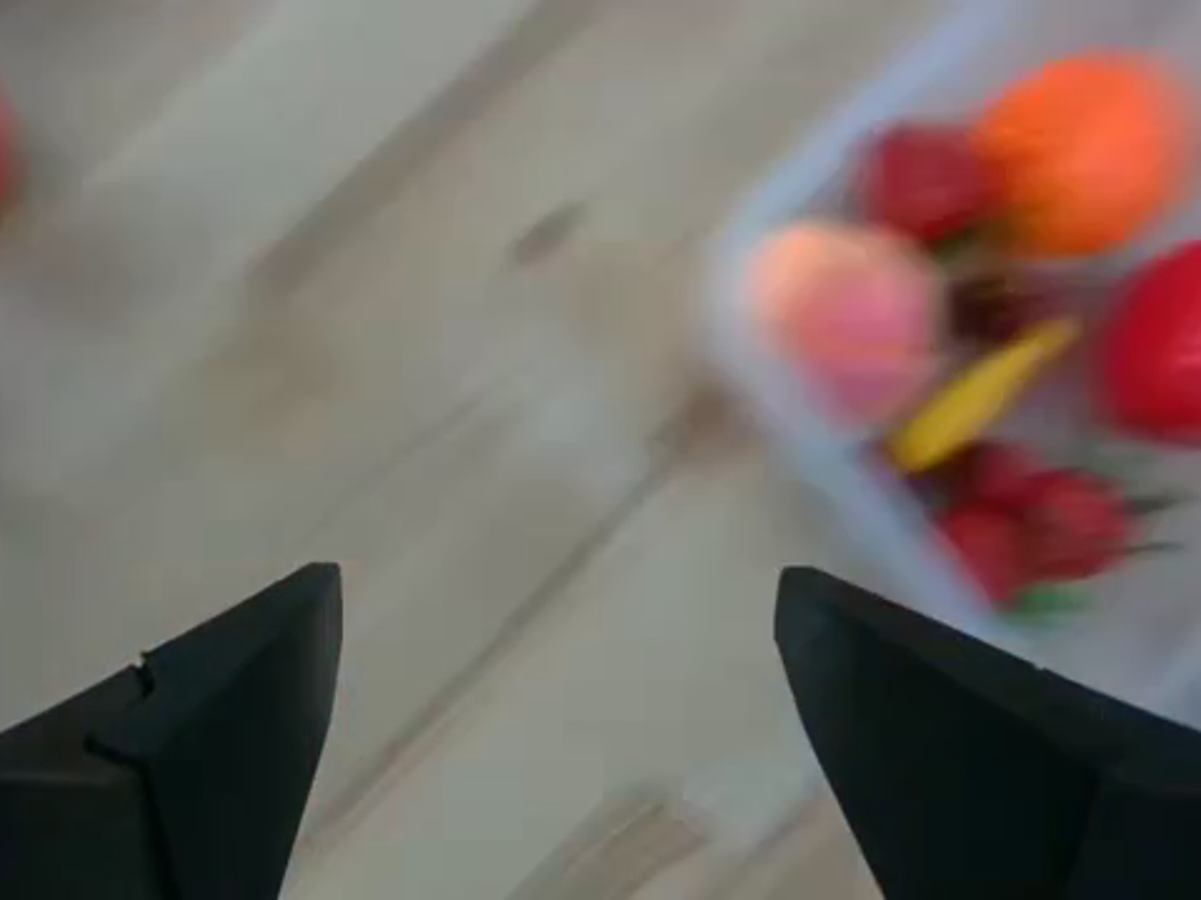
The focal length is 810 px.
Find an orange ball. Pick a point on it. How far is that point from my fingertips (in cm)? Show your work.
Where the fingertips would meet: pixel (564, 599), depth ≈ 11.0 cm
Orange ball: pixel (1084, 151), depth ≈ 20.2 cm
Forward = object depth − fingertip depth = 20.2 − 11.0 = 9.2 cm
Right of the fingertips ≈ 14.0 cm
Down from the fingertips ≈ -9.7 cm
Total distance = √(forward² + right² + down²) = √(9.2² + 14.0² + (-9.7)²) = 19.4 cm
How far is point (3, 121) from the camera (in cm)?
20.2
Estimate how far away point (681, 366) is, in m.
0.23
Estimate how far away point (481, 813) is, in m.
0.23
